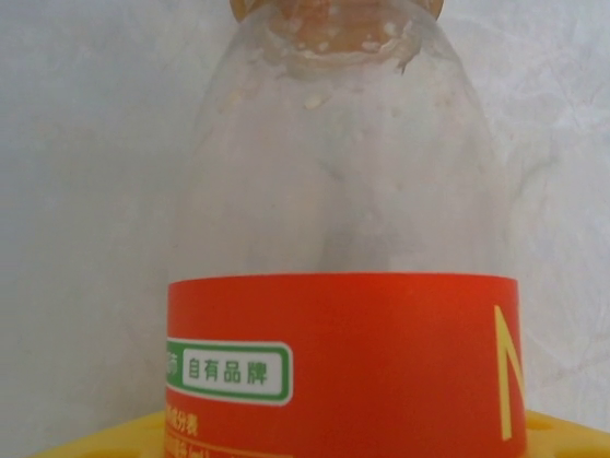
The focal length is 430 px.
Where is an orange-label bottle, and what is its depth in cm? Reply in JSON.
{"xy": [336, 398], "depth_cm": 5.1}
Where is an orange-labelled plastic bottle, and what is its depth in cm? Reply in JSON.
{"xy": [345, 363], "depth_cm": 5.1}
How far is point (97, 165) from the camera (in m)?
0.094
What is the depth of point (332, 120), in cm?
6.7
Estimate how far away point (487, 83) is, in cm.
12.0
